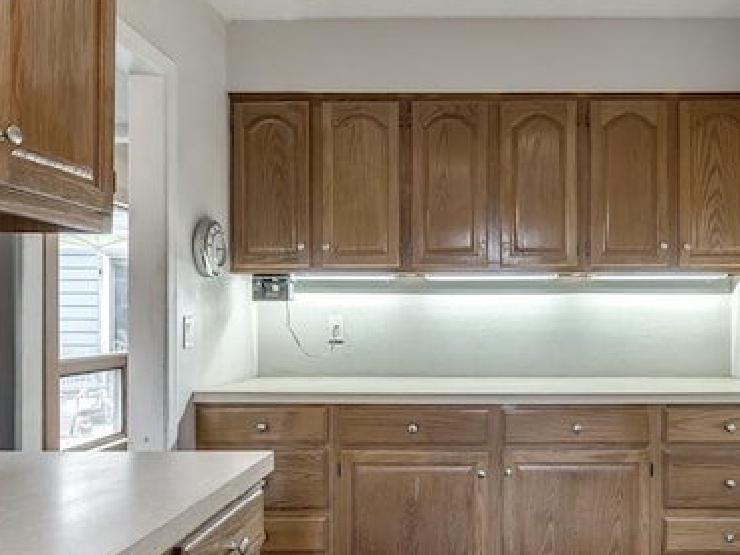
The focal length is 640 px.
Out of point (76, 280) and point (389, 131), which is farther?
point (76, 280)

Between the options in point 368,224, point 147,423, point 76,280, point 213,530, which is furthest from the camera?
point 76,280

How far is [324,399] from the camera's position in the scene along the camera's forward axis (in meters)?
2.52

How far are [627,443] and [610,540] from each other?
384mm

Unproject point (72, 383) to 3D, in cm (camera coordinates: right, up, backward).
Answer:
(-141, -53, -332)

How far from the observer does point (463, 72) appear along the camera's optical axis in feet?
9.40

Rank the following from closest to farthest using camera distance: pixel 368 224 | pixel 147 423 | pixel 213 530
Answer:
pixel 213 530, pixel 147 423, pixel 368 224

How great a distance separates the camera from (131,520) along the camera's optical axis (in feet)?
3.30

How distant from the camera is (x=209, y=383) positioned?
107 inches

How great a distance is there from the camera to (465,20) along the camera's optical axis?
2.88 m

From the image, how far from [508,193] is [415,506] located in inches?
54.1

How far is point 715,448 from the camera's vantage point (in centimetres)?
227

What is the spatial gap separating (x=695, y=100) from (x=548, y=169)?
710mm

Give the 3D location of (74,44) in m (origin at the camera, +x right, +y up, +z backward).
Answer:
(-0.53, 0.43, -1.32)

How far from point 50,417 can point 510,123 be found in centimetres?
205

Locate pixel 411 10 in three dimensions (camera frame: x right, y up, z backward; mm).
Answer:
(197, 1150, -2859)

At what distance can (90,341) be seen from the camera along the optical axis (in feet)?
11.6

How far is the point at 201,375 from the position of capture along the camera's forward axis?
2.66 metres

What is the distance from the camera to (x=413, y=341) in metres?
3.09

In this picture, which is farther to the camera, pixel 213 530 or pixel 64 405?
pixel 64 405

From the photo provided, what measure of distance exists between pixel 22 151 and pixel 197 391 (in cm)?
157

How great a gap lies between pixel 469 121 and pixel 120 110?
1.50m
